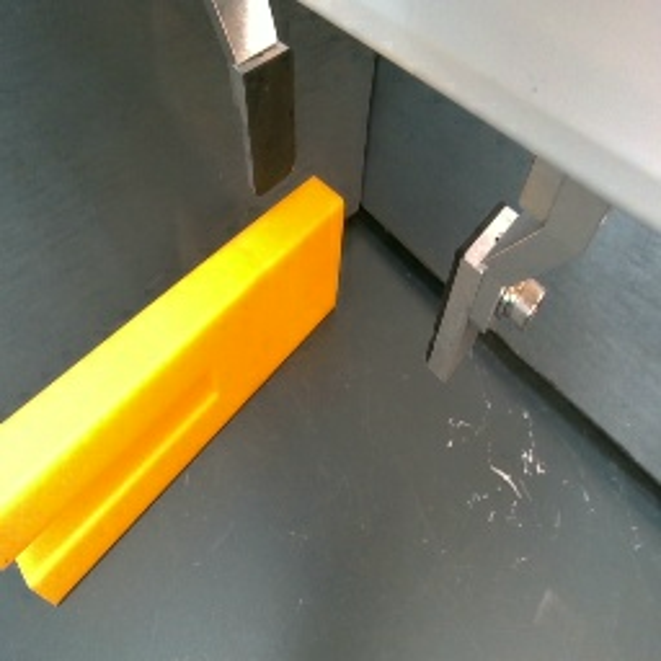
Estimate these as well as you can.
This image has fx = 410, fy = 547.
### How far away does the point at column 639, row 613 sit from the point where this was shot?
15.1 centimetres

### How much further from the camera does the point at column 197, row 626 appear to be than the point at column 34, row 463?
2.8 centimetres

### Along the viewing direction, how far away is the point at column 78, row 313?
16.7 centimetres

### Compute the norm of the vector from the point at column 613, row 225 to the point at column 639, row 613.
11.9 centimetres

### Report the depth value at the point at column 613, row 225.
17.9 centimetres

